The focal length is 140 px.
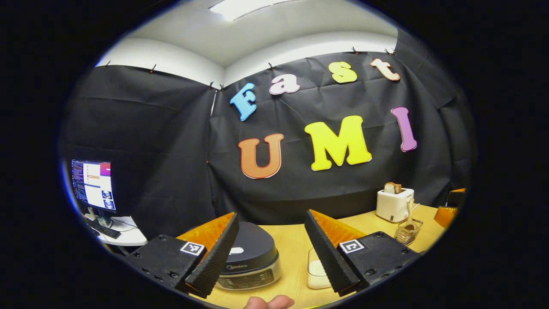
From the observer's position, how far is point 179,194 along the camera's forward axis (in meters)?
0.707

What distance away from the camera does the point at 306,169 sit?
2.242 ft

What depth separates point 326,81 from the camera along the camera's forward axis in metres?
0.673

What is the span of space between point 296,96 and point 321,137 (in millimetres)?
339

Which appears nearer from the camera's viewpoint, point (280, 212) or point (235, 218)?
point (235, 218)

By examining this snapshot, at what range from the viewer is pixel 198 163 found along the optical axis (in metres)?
0.868

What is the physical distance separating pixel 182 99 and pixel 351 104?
1145 mm

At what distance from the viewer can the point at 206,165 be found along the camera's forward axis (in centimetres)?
90.9

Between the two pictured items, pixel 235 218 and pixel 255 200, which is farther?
pixel 255 200

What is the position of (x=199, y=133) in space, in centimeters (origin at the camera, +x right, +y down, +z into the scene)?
(-56.5, -19.3, 91.5)

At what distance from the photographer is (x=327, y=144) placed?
645 mm

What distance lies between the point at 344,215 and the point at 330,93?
2.507 ft

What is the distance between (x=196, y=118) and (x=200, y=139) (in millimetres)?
198

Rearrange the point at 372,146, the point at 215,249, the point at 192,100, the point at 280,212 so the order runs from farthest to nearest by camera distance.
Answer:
1. the point at 192,100
2. the point at 280,212
3. the point at 372,146
4. the point at 215,249

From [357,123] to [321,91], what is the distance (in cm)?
30.6

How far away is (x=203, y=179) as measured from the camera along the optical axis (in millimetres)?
862

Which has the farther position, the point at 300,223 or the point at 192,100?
the point at 192,100

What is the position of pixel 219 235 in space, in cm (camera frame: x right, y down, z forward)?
(-4.5, 7.6, 8.9)

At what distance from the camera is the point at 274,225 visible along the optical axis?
67.3 cm

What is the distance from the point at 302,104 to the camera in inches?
28.95

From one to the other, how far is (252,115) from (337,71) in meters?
0.674

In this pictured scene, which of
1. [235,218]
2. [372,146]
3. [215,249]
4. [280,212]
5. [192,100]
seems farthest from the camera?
[192,100]

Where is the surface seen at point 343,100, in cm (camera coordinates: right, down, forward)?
(38.7, -34.4, 62.3)
